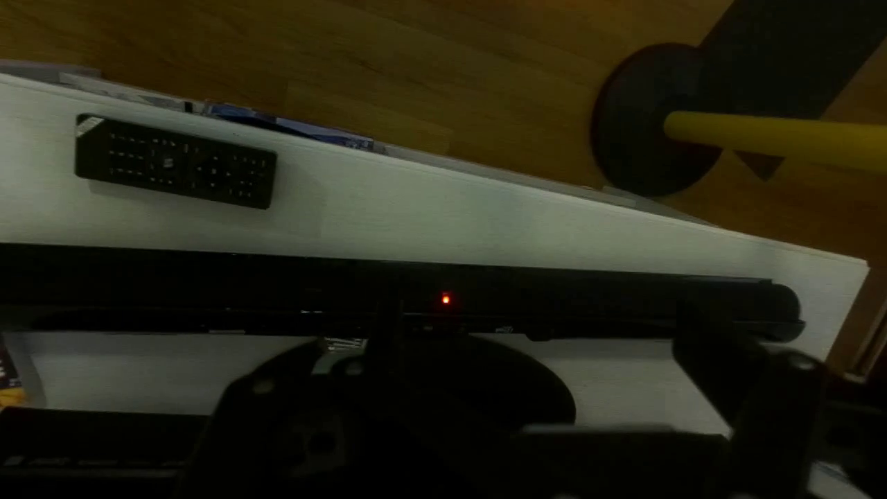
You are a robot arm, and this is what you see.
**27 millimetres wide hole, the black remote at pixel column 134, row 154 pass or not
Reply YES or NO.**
NO

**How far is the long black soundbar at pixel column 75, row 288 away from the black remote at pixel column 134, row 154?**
Roughly 124 millimetres in a straight line.

